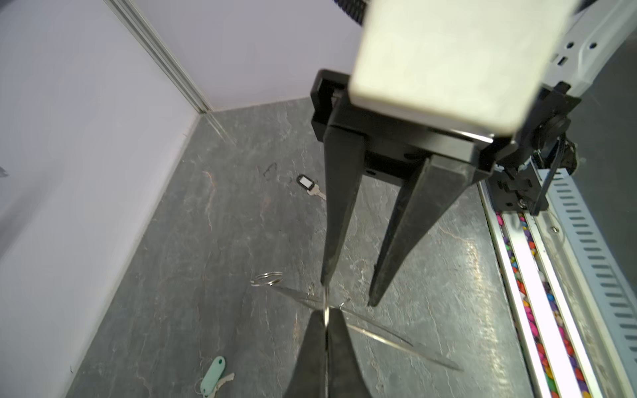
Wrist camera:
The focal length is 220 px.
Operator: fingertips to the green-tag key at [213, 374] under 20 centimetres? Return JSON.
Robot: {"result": false}
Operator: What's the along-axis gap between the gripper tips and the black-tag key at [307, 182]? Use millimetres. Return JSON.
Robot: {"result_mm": 382}
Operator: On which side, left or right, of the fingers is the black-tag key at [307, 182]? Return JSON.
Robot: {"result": "left"}
